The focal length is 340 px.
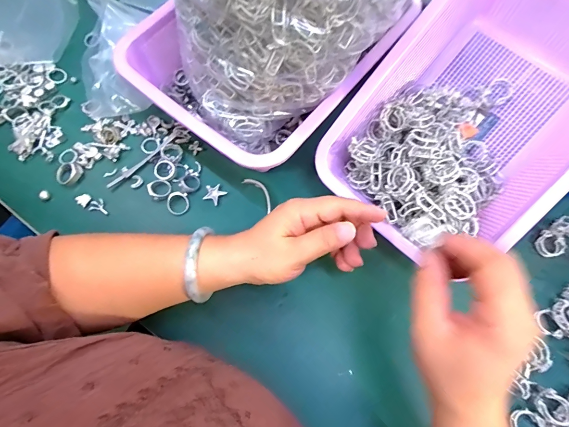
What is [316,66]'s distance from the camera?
285mm

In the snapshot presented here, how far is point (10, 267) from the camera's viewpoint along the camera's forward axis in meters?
0.257

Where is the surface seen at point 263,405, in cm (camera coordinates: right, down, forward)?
(-1.8, 16.4, 29.1)

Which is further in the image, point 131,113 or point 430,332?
point 131,113

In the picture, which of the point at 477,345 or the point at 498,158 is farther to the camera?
the point at 498,158

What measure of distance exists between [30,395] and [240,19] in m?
0.271

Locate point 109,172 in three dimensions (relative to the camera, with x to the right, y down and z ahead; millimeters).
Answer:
(-200, -47, 390)

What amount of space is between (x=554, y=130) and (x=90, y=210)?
48.8 cm

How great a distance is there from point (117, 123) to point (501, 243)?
42.8 centimetres

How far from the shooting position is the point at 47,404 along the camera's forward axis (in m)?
0.186

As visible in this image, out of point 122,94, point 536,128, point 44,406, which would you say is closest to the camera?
point 44,406

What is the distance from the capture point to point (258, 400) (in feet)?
0.949

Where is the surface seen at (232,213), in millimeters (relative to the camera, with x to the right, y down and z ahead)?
(-59, 0, 383)

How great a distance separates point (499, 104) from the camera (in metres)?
0.357

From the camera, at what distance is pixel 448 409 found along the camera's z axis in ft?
0.688

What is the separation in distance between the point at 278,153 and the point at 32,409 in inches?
9.77

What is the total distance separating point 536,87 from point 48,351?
1.590ft

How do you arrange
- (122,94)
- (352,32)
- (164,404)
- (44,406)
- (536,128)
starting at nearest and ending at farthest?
(44,406) → (164,404) → (352,32) → (536,128) → (122,94)

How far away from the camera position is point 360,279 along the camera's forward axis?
13.61 inches

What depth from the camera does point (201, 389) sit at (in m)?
0.247

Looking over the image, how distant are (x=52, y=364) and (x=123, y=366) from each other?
0.042 m

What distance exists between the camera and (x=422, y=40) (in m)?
0.335
